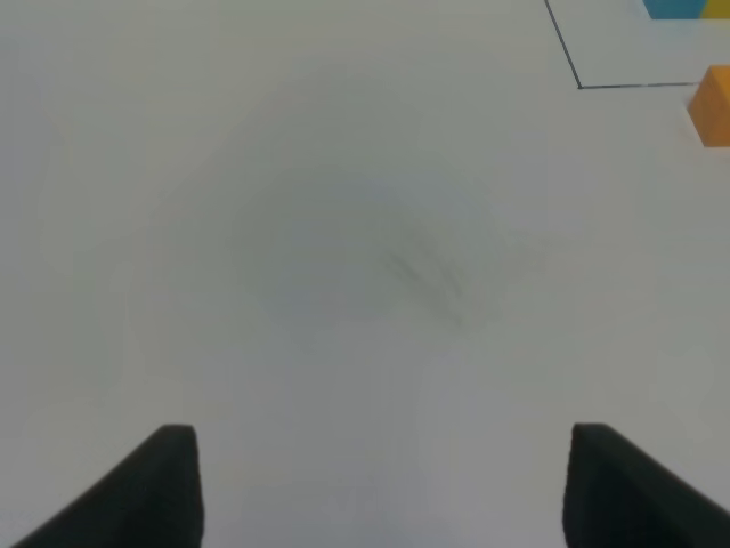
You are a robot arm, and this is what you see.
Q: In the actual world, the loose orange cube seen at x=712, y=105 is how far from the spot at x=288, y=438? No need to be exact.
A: 370 millimetres.
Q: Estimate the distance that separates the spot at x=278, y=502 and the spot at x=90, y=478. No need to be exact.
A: 95 millimetres.
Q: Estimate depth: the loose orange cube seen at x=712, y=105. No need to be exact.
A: 489 millimetres.
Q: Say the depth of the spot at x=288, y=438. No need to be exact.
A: 364 millimetres.
